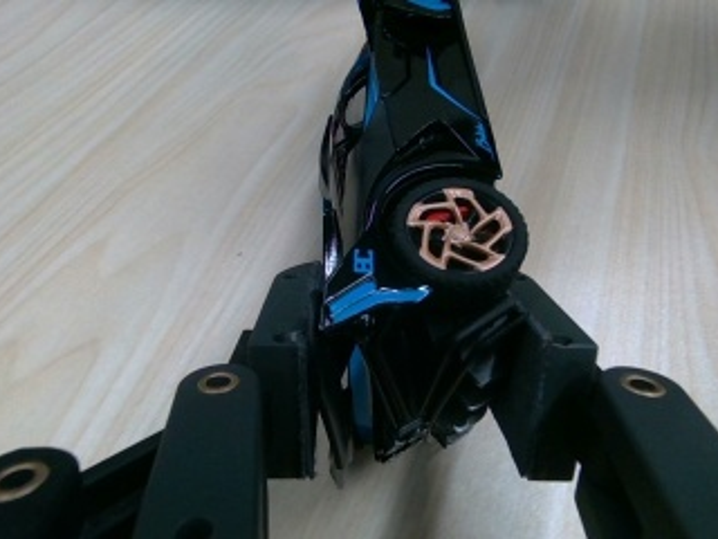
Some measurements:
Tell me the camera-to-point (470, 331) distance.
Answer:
6.8cm.
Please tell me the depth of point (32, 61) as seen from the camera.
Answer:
21.3cm.
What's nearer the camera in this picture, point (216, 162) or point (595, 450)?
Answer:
Point (595, 450).
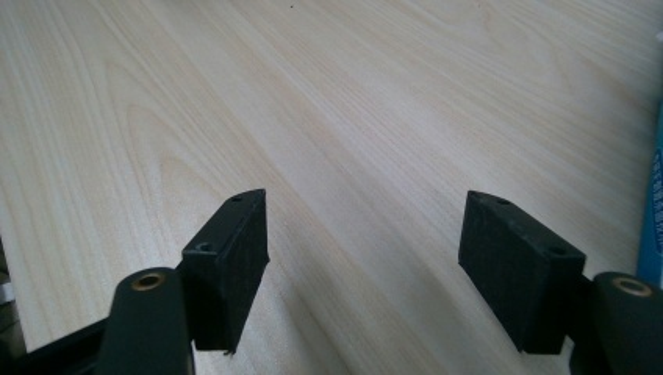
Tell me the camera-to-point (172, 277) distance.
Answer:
6.4cm.
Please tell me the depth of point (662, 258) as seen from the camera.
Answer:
10.4cm.
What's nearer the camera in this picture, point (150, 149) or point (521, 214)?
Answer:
Point (521, 214).
